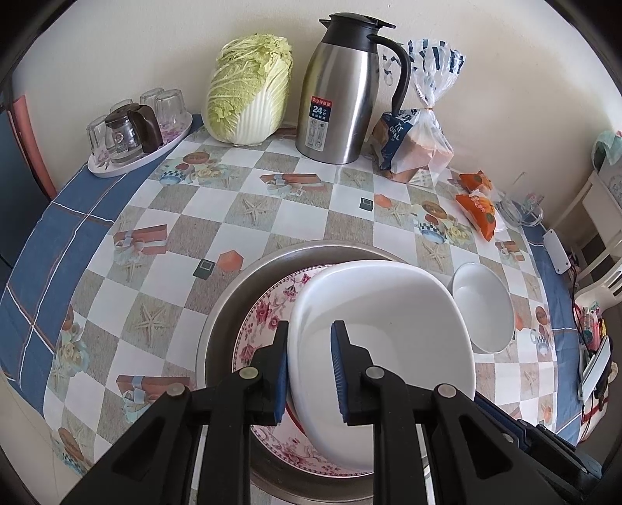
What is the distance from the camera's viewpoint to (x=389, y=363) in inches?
6.22

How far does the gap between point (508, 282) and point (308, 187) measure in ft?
1.267

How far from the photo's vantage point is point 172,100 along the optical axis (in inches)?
14.02

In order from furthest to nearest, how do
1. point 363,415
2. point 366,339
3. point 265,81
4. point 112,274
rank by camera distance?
point 265,81 → point 112,274 → point 366,339 → point 363,415

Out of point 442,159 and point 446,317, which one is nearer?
point 446,317

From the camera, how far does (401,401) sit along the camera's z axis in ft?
0.205

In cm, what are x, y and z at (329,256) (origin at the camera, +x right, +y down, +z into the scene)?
(1.8, -1.0, 22.3)

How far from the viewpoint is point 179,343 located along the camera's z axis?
210 mm

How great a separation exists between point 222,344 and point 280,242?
15.9cm

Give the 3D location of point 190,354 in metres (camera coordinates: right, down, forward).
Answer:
(-0.120, 0.088, 0.206)

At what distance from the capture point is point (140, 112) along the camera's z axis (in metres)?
0.277

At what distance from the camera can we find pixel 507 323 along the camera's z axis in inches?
8.58

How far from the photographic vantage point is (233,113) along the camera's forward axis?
31.3 cm

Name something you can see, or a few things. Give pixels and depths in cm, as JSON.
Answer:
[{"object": "counter", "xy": [163, 272], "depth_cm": 24.7}, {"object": "white bowl", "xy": [484, 307], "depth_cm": 25.1}, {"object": "white dish", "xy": [389, 330], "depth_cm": 16.2}, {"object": "metal basin", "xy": [229, 295], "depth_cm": 18.1}, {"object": "cabbage", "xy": [249, 89], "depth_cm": 28.0}, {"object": "floral plate", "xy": [264, 323], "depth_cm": 19.1}]

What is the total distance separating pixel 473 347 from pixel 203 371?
0.254m

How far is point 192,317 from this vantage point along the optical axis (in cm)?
22.7

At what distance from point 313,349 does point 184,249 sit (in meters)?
0.215

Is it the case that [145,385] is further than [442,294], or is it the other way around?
[145,385]
